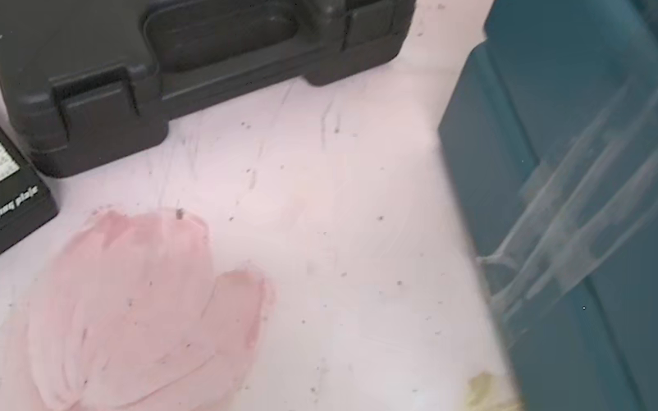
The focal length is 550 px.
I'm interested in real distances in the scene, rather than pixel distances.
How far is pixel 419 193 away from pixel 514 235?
0.255ft

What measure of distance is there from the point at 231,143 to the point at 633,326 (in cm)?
21.3

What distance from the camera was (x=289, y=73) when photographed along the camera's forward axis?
30.7 cm

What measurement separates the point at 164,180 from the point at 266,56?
3.32 inches

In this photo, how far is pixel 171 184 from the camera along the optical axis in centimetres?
29.6

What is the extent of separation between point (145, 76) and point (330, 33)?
103mm

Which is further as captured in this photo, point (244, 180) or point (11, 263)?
point (244, 180)

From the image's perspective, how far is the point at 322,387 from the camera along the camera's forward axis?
0.257 meters

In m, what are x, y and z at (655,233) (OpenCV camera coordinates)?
(0.094, 0.007, 0.168)

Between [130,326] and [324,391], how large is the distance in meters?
0.094

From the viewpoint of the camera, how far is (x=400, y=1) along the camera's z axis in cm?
31.4

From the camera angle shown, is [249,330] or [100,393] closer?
[100,393]

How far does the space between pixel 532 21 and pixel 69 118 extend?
20.8 cm

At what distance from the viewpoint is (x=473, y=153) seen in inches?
11.10

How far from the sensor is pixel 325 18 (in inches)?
11.58

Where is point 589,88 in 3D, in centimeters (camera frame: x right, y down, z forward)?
(8.8, -3.8, 19.3)

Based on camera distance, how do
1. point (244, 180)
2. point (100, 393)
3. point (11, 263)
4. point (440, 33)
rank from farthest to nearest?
point (440, 33) > point (244, 180) > point (11, 263) > point (100, 393)

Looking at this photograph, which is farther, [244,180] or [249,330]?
[244,180]

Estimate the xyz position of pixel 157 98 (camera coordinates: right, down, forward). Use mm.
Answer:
(-87, -51, 270)

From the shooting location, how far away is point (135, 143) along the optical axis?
29.1 cm

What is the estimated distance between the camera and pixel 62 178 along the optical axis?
289mm

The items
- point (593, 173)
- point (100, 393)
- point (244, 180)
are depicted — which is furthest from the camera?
point (244, 180)

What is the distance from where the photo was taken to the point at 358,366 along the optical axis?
0.864 ft
